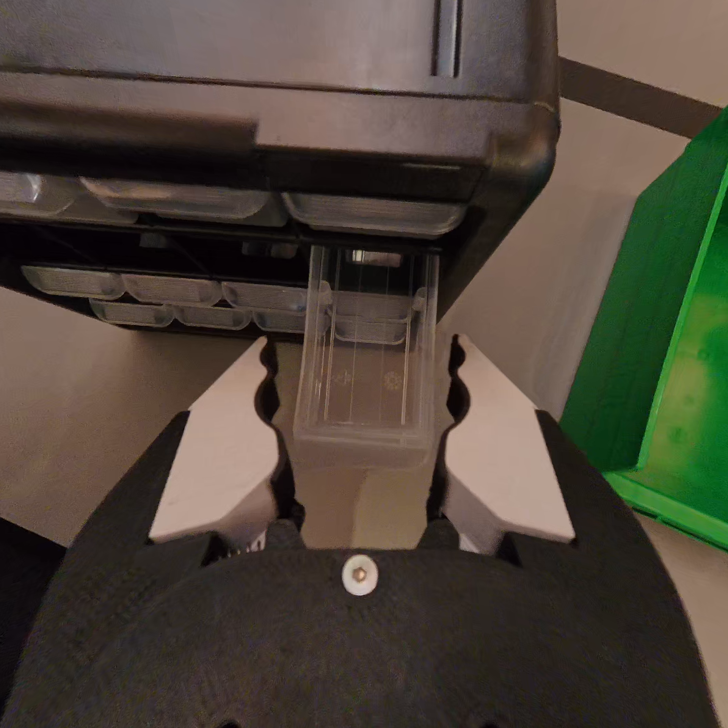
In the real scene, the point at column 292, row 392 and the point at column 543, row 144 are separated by 24.1 cm, point to point.
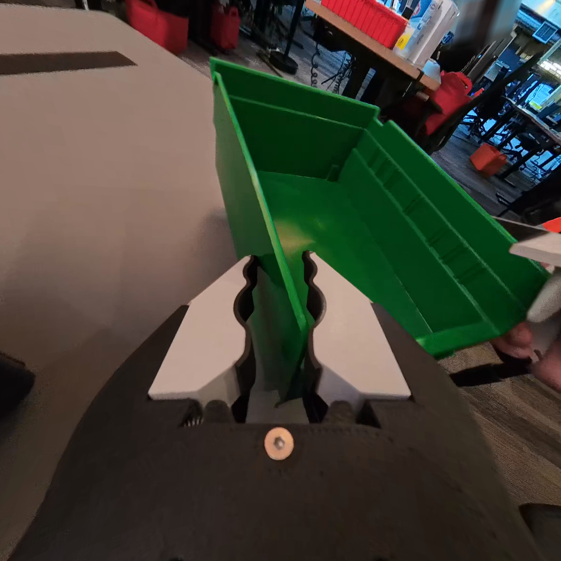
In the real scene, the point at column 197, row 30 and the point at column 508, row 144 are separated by 531.7 cm, point to point.
